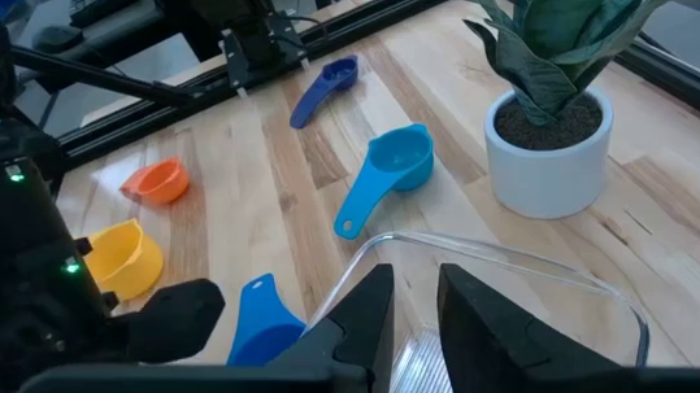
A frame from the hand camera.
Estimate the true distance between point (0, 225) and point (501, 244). 32.9cm
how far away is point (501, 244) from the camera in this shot 34.6cm
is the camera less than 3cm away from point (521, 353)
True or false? false
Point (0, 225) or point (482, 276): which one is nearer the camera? point (0, 225)
